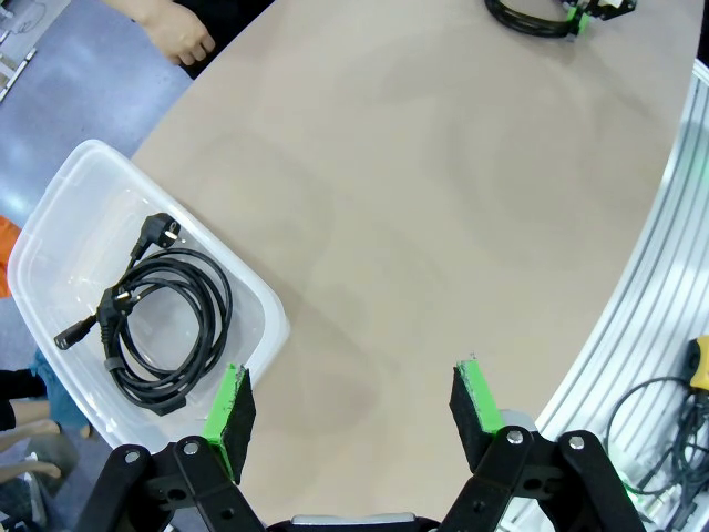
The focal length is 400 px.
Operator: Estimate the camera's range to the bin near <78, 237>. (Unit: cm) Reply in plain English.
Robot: Looking through the camera, the bin near <78, 237> is about 43.3 centimeters away.
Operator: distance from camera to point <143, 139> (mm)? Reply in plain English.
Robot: Point <143, 139> is at a depth of 1561 millimeters.
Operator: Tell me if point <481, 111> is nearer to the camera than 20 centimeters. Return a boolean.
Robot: false
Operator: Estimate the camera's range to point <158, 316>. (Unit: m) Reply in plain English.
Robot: Point <158, 316> has a depth from the camera of 0.426 meters.
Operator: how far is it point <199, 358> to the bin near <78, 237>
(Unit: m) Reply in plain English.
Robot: The actual distance between point <199, 358> and the bin near <78, 237> is close to 0.251 meters.
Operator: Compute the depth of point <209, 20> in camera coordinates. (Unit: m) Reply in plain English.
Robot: Seen from the camera, point <209, 20> lies at a depth of 0.600 meters.
